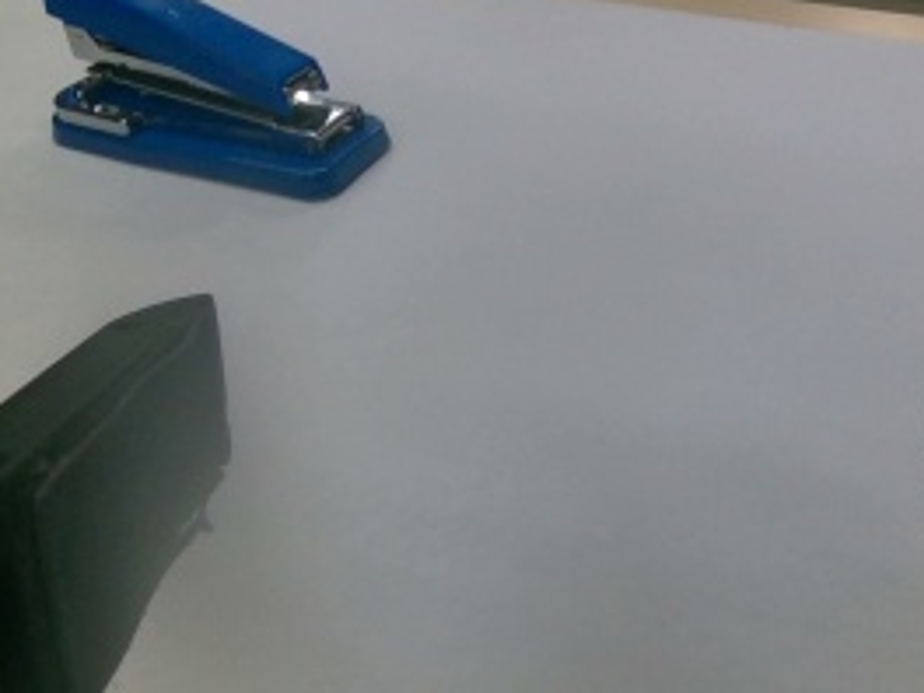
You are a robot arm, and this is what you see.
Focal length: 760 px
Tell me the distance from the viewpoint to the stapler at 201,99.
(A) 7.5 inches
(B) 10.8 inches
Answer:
(B)
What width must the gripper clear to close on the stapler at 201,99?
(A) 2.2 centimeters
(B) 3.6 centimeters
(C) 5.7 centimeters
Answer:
(C)
